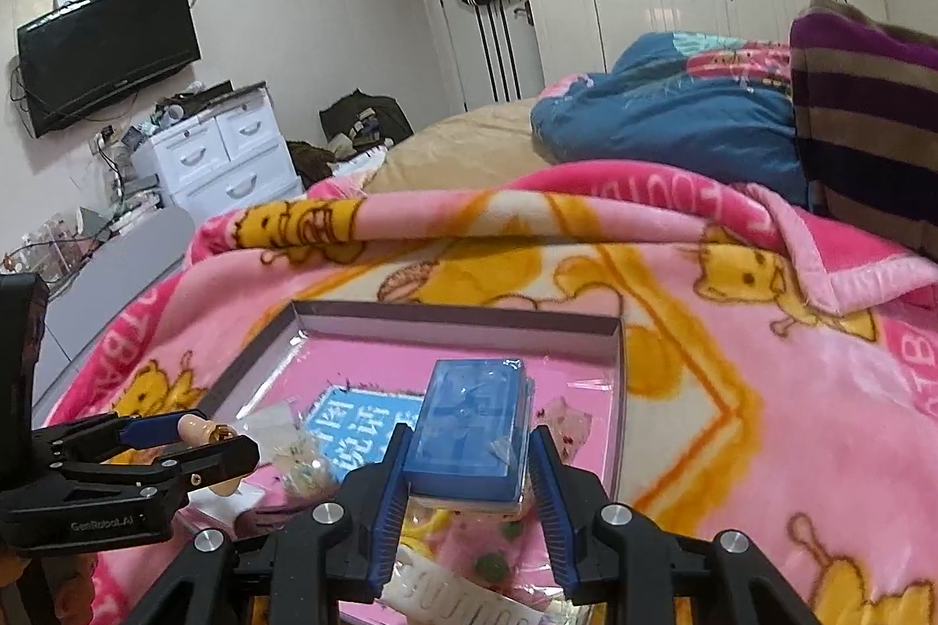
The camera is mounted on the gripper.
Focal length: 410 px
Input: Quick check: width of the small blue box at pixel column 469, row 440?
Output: From the image, the width of the small blue box at pixel column 469, row 440 is estimated at 3.1cm.
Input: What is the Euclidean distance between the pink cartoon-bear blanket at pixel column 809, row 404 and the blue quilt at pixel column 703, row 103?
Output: The blue quilt at pixel column 703, row 103 lies at a distance from the pink cartoon-bear blanket at pixel column 809, row 404 of about 37.8cm.
